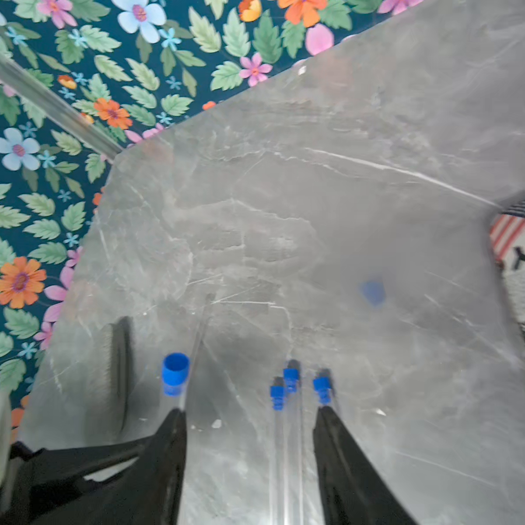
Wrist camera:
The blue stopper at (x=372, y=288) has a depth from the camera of 0.290 m.
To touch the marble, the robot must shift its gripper 0.122 m right, 0.007 m up and 0.298 m forward.
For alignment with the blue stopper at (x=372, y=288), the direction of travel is right.
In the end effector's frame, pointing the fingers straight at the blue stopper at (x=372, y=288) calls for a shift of 0.128 m right and 0.069 m down.
